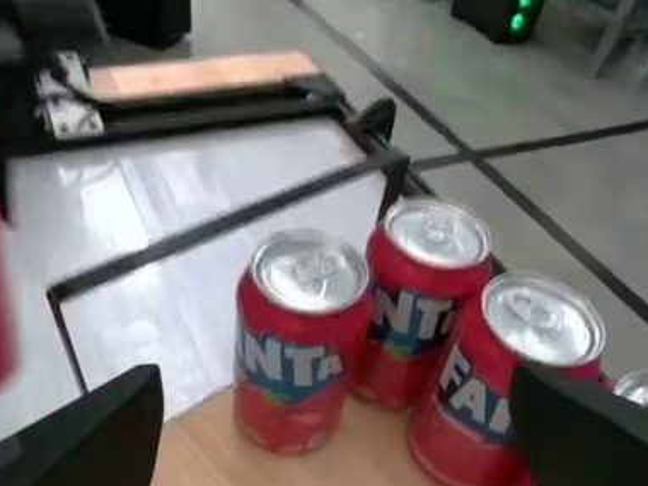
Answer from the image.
Estimate the camera's range to the red Fanta can at (302, 292). Give it in centimeters. 24.6
Planning a pinch grasp: is the red Fanta can at (302, 292) narrower than the 10 cm finger gap? Return a boolean. True
